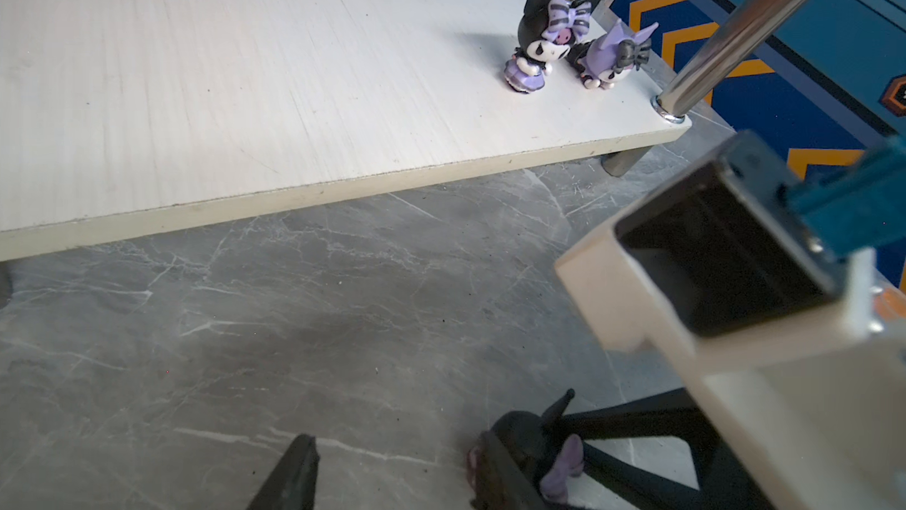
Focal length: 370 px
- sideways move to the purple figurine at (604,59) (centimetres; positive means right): 15.3
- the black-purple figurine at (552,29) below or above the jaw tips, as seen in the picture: above
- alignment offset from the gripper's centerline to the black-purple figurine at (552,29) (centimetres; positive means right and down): [9.2, -9.3]
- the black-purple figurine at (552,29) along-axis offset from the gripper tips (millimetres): 189
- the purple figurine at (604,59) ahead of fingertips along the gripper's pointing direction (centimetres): 24.1
